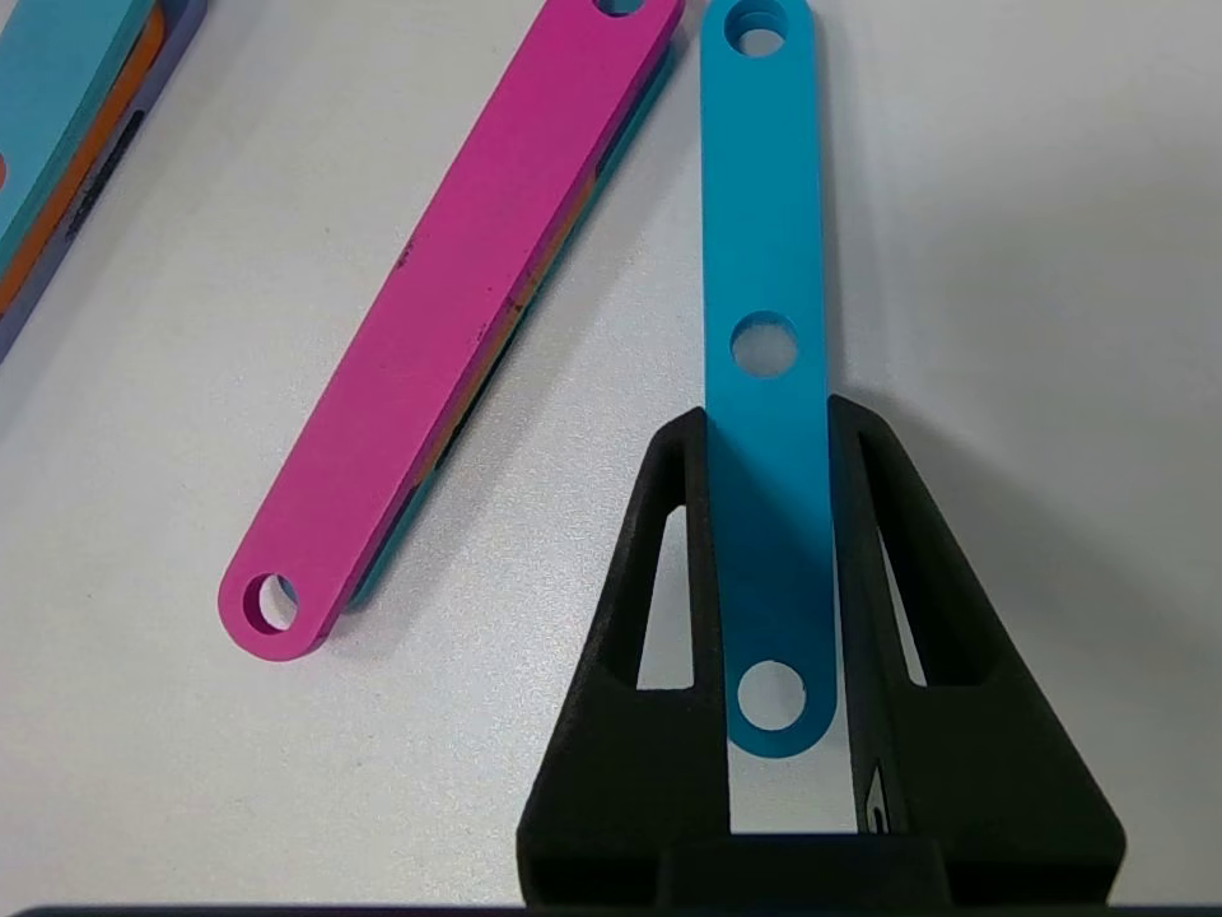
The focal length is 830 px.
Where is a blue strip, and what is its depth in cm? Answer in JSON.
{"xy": [761, 256], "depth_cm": 12.5}
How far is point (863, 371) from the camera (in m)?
0.132
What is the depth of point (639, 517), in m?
0.108
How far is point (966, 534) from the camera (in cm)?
12.9
